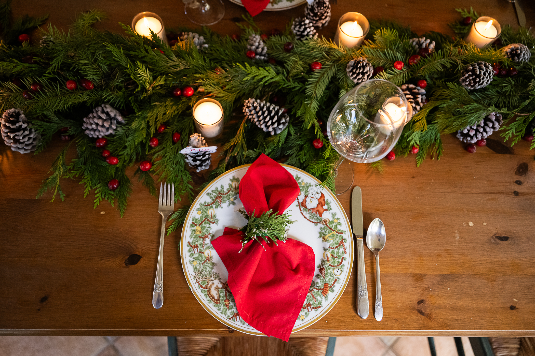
Teleop here, how wide is the christmas patterned plate at column 306, row 230 so I can set the jaws? Report lengths in centimeters. Number only. 26.3
What's your best estimate of how long the silver fork is? Report lengths in centimeters. Number only. 19.8
How wide must the gripper open to fit around the wine glass at column 367, row 124? Report lengths in centimeters. Number only. 10.2
Can I get the width of the red cloth napkin at column 273, row 266? Report lengths in centimeters. Number only. 13.3
Let me know the depth of the silver knife. Report lengths in centimeters. Number only. 57.3
Actual length of the silver spoon, please. Report lengths in centimeters. Number only. 16.0
